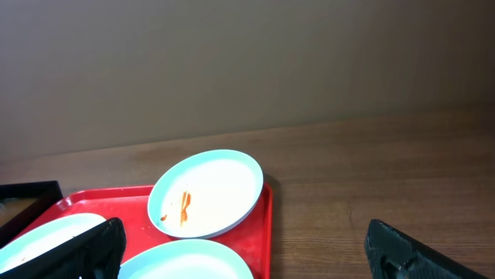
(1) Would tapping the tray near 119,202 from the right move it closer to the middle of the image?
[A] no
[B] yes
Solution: A
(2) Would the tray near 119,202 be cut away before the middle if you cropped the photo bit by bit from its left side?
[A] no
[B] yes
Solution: B
